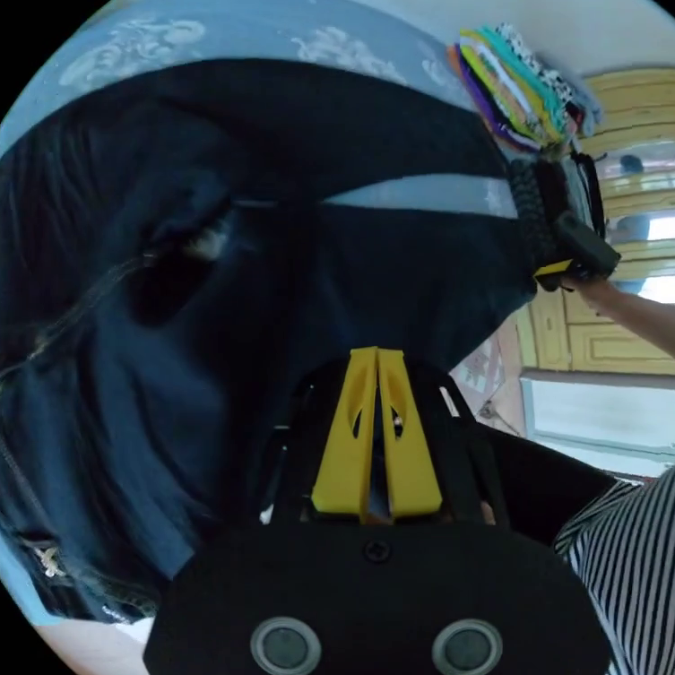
(1) quick check: the point at (540, 255) or the point at (239, 472) closer to cam?
Solution: the point at (239, 472)
(2) The point at (224, 231) vs the point at (428, 144): is the first one farther from the camera? Yes or no?
Solution: no
(3) how far away is the point at (206, 494) from the camera in this shot
[millimeters]
Solution: 218 millimeters
(4) The point at (169, 289) or the point at (343, 204), farther from camera?
Solution: the point at (343, 204)
(5) dist the point at (169, 289) to the point at (224, 231) in millimeters?
Solution: 83 millimeters
